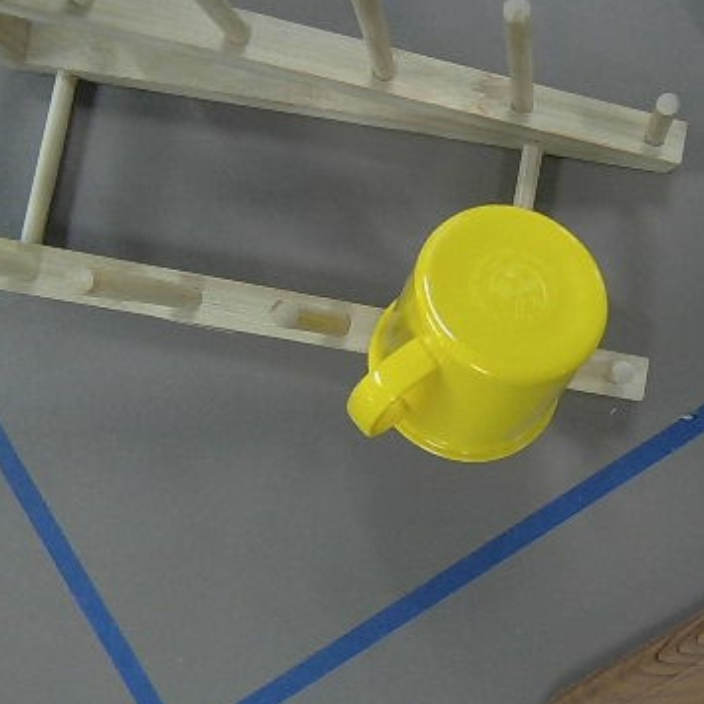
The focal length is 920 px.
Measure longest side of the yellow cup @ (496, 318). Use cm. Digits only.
9.6

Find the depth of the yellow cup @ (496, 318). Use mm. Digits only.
293

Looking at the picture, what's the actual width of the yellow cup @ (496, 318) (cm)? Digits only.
6.1

